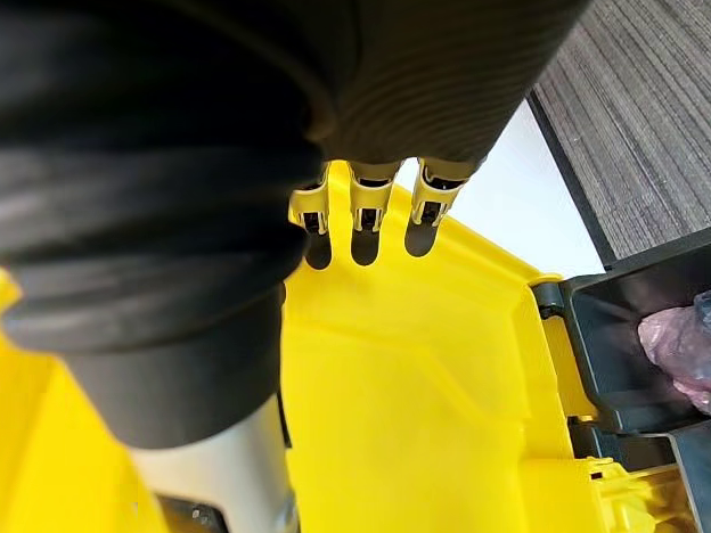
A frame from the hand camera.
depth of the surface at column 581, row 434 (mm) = 268
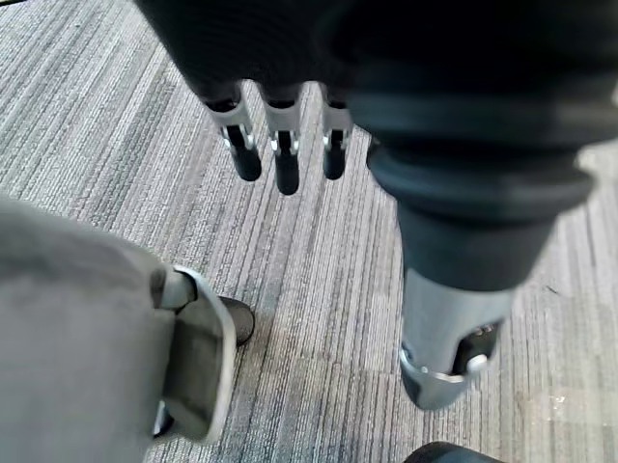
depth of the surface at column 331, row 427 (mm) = 365
